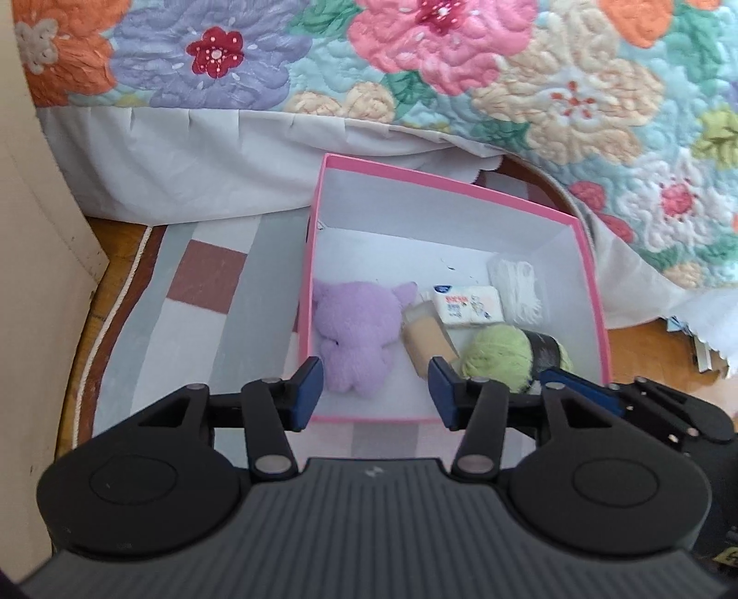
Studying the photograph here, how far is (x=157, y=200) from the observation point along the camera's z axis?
0.290m

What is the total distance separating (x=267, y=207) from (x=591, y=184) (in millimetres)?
344

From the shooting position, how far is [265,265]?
34.0 centimetres

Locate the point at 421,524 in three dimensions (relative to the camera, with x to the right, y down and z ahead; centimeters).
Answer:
(0.8, 3.9, 4.6)

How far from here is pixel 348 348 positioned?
0.291m

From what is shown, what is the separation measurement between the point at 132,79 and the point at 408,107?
0.256 meters

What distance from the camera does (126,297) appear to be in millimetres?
279

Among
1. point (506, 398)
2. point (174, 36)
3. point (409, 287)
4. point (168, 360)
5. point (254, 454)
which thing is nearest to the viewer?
point (254, 454)

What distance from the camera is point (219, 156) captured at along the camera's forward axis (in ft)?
0.945

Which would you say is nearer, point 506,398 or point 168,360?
point 506,398

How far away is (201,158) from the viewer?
0.927 feet

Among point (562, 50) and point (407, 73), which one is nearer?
point (562, 50)

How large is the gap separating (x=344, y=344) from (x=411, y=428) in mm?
107

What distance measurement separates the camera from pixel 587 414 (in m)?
0.074

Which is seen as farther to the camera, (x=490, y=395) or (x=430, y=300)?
(x=430, y=300)

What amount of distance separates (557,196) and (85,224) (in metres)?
0.486

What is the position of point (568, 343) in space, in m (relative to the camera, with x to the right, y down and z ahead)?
(0.219, 0.064, 0.333)

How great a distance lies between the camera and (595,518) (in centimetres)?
3.9

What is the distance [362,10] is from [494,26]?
114 millimetres

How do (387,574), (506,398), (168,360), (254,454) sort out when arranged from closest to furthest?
(387,574)
(254,454)
(506,398)
(168,360)

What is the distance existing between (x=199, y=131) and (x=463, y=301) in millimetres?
311

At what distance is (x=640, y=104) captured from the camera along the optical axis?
0.616 ft

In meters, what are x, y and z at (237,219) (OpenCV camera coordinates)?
(-0.145, -0.073, 0.351)
